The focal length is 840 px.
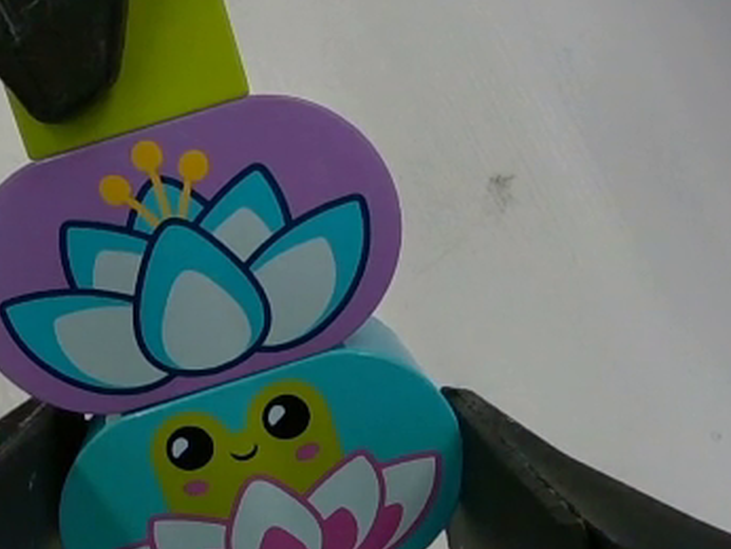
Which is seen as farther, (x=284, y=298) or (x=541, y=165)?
(x=541, y=165)

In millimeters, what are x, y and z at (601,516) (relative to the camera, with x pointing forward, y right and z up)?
(89, 24, -25)

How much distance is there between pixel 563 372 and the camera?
14.24 inches

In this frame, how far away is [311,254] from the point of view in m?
0.116

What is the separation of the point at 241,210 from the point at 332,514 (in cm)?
4.9

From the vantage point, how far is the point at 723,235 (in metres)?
0.412

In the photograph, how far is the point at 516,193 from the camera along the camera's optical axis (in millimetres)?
385

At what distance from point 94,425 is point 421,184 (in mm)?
266

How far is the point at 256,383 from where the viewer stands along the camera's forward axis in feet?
0.388

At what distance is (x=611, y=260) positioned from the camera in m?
0.388

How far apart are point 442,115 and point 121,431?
296 mm

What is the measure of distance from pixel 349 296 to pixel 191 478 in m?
0.036

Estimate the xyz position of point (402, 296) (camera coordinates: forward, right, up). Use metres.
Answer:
(0.351, 0.015, -0.009)

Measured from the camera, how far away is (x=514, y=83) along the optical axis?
40.5 cm

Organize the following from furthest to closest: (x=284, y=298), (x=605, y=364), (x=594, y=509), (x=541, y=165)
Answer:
(x=541, y=165) > (x=605, y=364) > (x=284, y=298) > (x=594, y=509)

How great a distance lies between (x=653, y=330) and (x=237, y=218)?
0.308 metres

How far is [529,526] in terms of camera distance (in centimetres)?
9.7

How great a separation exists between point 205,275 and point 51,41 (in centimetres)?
3.6

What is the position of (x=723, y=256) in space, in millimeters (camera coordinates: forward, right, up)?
(408, 164, 8)

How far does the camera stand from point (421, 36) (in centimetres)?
39.8

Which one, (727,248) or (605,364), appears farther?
(727,248)

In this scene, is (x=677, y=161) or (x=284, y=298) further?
(x=677, y=161)

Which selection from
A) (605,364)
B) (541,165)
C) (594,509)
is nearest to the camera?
(594,509)
